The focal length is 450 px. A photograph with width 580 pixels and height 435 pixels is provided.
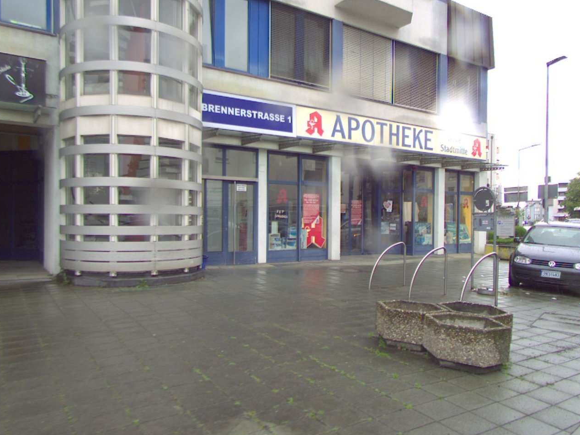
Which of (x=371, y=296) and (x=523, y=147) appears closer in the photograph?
(x=371, y=296)

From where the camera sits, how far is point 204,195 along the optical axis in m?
11.4

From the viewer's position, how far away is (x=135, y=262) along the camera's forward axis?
9214 millimetres

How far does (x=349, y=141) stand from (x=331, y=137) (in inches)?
31.2

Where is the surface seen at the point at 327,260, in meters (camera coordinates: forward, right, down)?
(13.24, 1.08, 1.19)

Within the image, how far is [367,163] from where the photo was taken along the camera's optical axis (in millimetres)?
16127

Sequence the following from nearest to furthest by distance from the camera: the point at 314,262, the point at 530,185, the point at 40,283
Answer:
the point at 40,283 < the point at 314,262 < the point at 530,185

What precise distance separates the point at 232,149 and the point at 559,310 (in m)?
8.30

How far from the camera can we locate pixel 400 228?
646 inches

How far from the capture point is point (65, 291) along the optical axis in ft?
24.4

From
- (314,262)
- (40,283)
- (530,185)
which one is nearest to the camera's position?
(40,283)

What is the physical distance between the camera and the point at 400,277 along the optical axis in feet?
34.0

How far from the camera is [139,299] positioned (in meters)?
8.07

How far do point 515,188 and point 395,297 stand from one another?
44827 mm

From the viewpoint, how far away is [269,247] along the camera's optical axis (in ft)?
41.3

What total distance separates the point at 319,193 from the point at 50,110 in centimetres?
735

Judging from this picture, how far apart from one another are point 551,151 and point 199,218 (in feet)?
57.4

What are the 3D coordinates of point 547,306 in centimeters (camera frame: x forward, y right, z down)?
(783, 436, 146)

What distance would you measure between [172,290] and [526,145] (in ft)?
154

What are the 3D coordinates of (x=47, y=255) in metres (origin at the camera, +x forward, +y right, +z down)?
(10.32, -5.63, 0.85)

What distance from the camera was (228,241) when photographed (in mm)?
11749

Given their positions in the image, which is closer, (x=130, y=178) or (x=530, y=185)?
(x=130, y=178)
